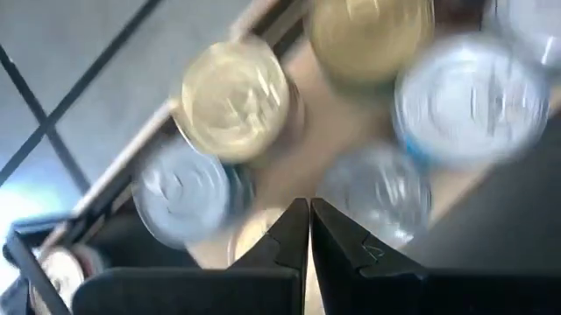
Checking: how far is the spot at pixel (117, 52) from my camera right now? 141.4 cm
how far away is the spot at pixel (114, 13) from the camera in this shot 143.8 cm
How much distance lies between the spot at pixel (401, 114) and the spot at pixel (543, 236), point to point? 18.7 cm
